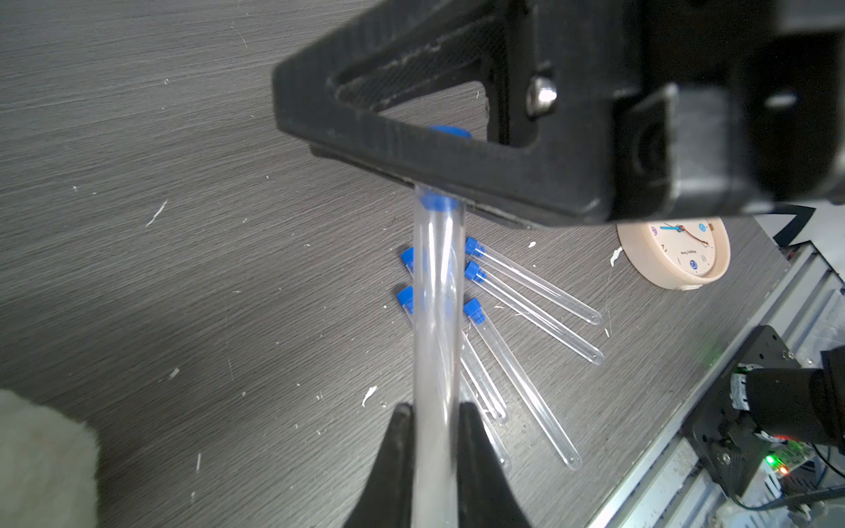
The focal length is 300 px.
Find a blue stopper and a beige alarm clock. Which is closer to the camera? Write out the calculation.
Blue stopper: pixel (473, 310), depth: about 26.1 cm
Beige alarm clock: pixel (679, 251), depth: about 33.1 cm
Depths: 26.1 < 33.1
Closer: blue stopper
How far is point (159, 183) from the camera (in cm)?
23.8
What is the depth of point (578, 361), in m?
0.287
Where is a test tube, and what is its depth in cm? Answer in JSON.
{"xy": [544, 416], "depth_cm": 25.9}
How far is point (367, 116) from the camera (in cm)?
6.3
